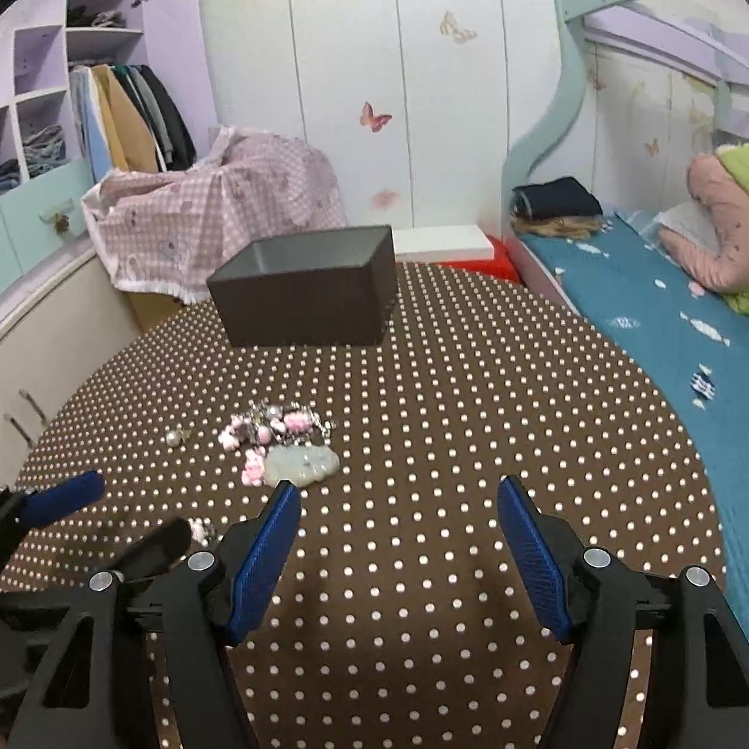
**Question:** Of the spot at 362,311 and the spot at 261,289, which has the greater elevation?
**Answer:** the spot at 261,289

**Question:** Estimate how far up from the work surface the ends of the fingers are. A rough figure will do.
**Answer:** approx. 5 cm

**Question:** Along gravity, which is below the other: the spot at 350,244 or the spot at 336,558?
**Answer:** the spot at 336,558

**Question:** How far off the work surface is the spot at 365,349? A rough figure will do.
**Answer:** approx. 0 cm

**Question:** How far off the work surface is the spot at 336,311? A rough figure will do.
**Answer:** approx. 3 cm

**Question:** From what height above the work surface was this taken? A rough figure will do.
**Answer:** approx. 16 cm

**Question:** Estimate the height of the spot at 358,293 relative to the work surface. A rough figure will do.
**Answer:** approx. 5 cm

